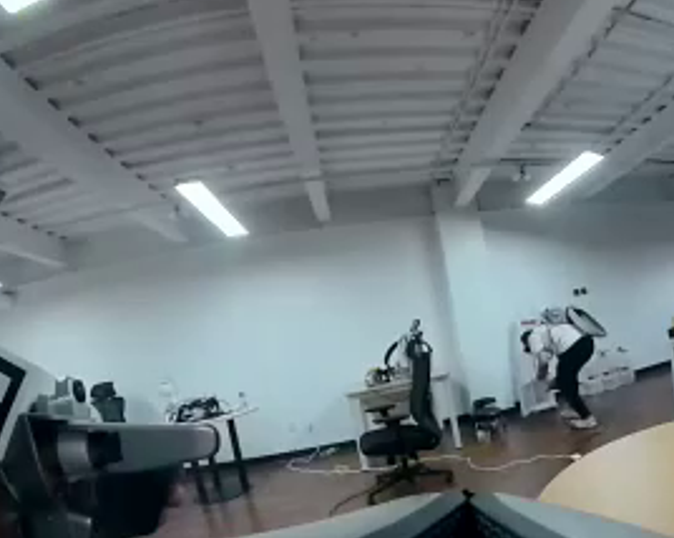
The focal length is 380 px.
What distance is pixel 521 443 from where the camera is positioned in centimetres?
287.4

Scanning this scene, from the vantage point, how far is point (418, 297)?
4.475 metres

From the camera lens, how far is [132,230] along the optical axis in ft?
15.888

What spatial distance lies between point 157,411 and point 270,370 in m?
1.465

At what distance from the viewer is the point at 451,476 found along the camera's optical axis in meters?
2.531

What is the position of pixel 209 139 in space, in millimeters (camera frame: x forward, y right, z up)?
(3328, -1099, 1082)

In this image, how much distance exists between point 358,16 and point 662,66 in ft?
8.080

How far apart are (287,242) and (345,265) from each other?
2.390 ft

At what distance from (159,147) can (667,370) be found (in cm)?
631.1

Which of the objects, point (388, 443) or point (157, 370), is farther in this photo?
point (157, 370)

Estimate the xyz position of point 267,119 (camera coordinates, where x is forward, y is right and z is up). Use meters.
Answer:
(3.155, -0.590, 1.196)

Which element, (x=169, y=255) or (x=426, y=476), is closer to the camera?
(x=426, y=476)

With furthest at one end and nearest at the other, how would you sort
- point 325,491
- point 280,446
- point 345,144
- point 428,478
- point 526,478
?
point 280,446
point 345,144
point 325,491
point 428,478
point 526,478

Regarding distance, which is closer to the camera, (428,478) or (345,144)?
(428,478)

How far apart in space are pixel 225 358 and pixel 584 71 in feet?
15.063

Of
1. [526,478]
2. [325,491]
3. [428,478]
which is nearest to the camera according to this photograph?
[526,478]

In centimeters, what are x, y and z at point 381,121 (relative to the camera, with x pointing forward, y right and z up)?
(330.5, 33.6, 129.1)

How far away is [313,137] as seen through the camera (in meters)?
3.267

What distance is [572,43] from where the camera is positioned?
1768mm

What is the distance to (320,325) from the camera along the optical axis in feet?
14.737

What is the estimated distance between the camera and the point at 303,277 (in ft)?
15.089

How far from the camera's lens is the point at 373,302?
450.0 centimetres

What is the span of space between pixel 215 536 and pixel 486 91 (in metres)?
4.013
